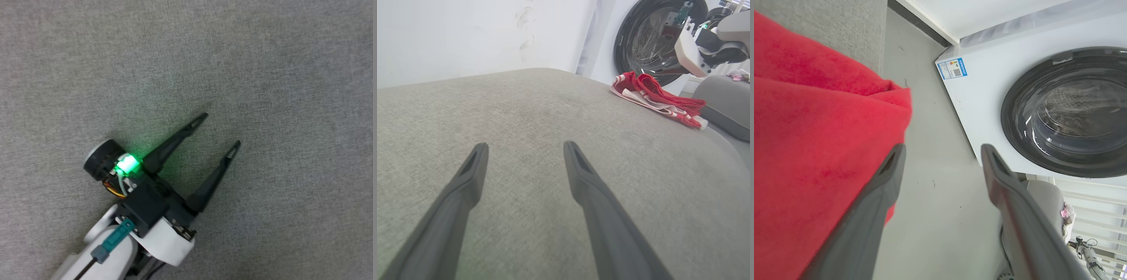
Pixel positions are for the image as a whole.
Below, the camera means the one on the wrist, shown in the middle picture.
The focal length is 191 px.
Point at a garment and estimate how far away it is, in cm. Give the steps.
Location: (656, 97)
Opposite edges: (615, 77), (699, 114)
Size in the image = √((699 - 615)² + (114 - 77)²) = 92 px
Physical size ≈ 16.5 cm
Depth = focal length · physical size / size in the image = 191 · 16.5 / 92 = 34.3 cm
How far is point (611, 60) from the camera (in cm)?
107.5
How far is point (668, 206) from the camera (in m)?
0.15
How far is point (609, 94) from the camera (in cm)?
37.9
